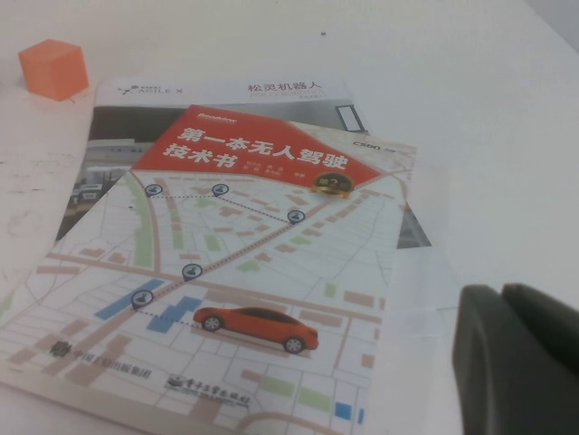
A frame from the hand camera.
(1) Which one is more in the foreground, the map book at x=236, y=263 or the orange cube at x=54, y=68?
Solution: That would be the map book.
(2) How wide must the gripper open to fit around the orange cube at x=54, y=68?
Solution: My estimate is 2.0 inches.
